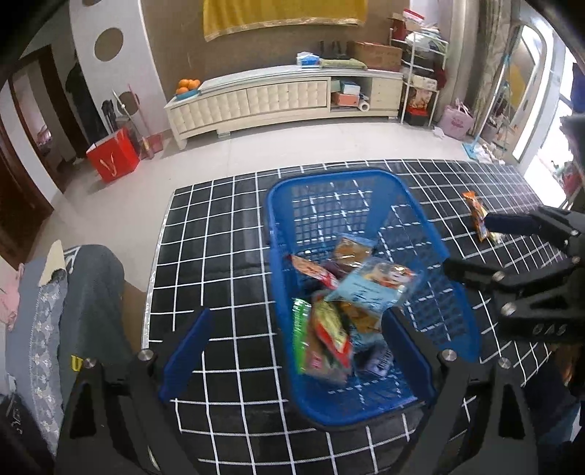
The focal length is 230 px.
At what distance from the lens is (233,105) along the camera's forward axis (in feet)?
4.111

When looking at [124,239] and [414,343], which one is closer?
[414,343]

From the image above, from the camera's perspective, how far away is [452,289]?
179mm

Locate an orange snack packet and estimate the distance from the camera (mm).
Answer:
(474,215), 352 mm

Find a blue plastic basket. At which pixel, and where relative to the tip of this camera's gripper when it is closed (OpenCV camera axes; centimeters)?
(379,219), offset (12.4, -7.3, 18.2)

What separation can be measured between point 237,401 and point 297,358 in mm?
160

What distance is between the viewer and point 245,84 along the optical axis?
114.7cm

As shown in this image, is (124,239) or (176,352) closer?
(176,352)

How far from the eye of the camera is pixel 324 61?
1.122 meters

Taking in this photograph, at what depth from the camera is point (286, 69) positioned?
117.2cm

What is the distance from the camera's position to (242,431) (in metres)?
0.208

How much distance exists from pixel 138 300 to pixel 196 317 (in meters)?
0.669

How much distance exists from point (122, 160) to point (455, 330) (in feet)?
6.541

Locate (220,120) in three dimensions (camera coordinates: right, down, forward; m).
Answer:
(-0.526, -0.874, 1.334)

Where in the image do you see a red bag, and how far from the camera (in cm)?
(113,156), 119.7 cm

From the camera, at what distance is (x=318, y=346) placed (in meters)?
0.183

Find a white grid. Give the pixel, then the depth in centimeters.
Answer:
(219, 237), 38.4 centimeters

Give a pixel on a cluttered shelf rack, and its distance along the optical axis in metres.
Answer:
(420, 73), 1.110 metres

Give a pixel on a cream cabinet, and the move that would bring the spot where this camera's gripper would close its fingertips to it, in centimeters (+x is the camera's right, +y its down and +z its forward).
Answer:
(274, 98), offset (-14.1, -102.9, 114.7)

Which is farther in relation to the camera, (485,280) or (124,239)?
(124,239)

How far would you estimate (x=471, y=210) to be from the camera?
36.3 centimetres

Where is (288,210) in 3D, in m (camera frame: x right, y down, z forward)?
(-0.009, -0.045, 0.288)

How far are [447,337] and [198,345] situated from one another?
23.1cm
